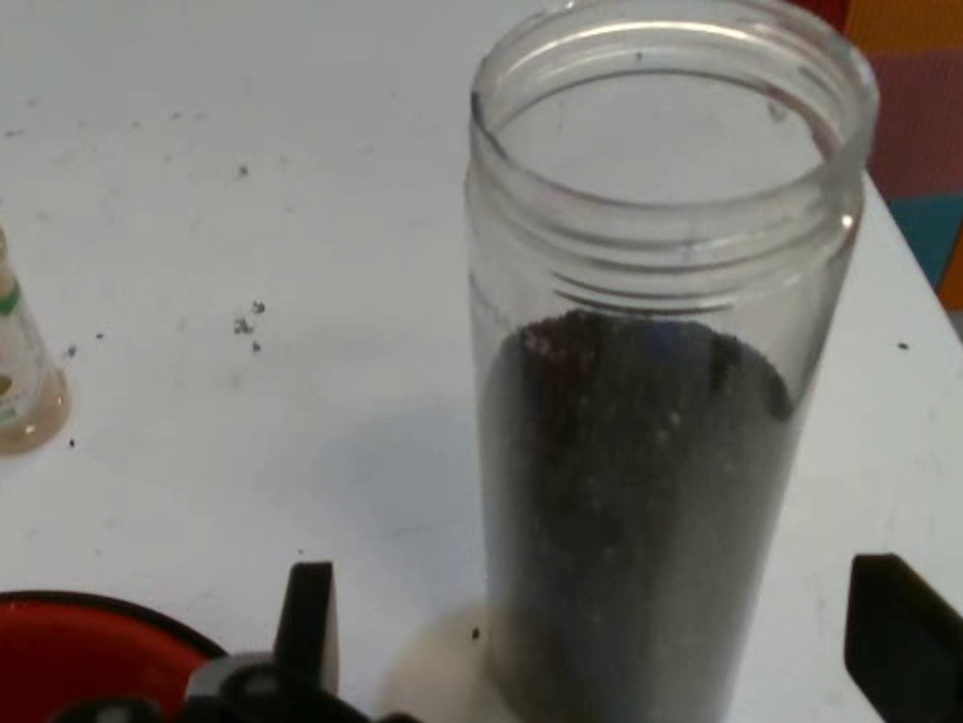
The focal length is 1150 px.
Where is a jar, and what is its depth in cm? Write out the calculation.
Position in the image: (668, 137)
Edges: (475, 348), (808, 396)
Span in the image = sqrt((808 - 475)^2 + (396 - 348)^2) = 336 px
True span: about 6.2 cm
Depth = focal length * true span / span in the image = 1150 * 6.2 / 336 = 21.2 cm
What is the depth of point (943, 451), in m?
0.346
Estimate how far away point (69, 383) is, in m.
0.406
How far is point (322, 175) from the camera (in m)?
0.469
